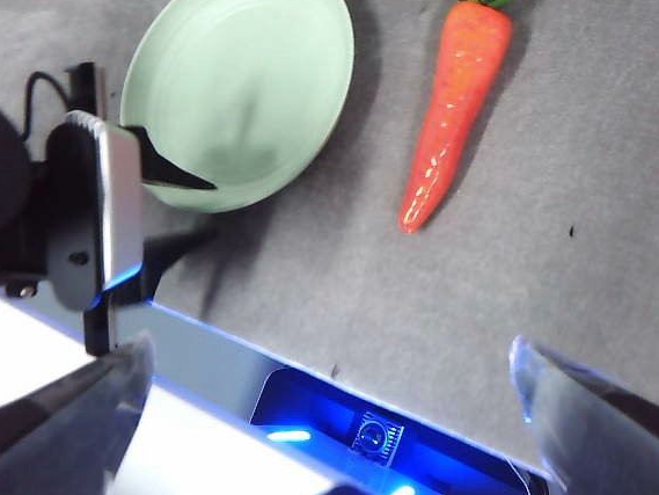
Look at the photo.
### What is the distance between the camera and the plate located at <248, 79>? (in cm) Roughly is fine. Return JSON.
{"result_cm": 41}

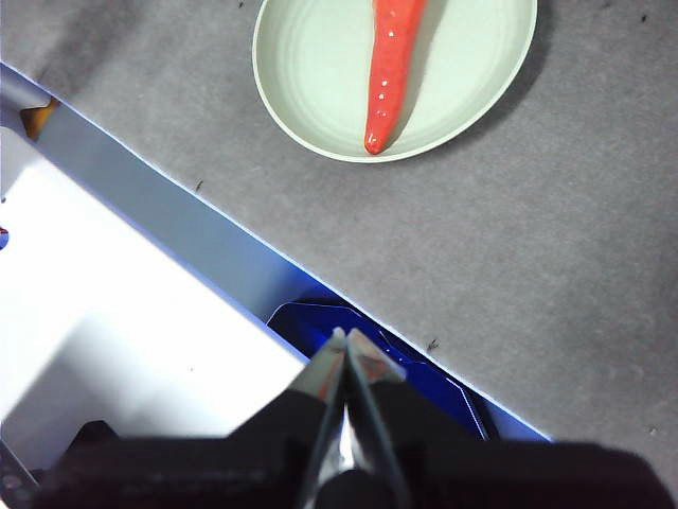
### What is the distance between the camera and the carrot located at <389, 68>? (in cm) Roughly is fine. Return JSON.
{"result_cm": 32}

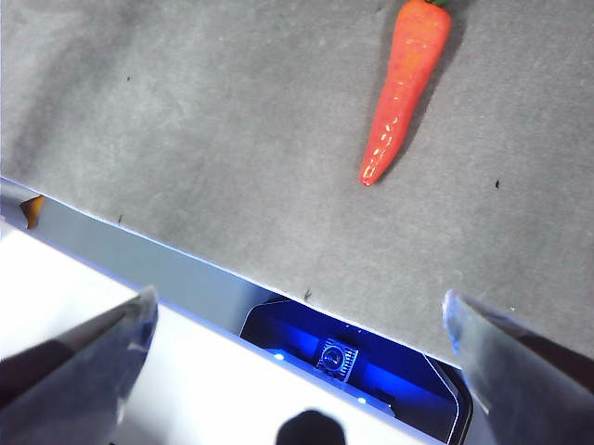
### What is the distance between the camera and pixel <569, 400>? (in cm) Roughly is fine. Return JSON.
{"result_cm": 8}

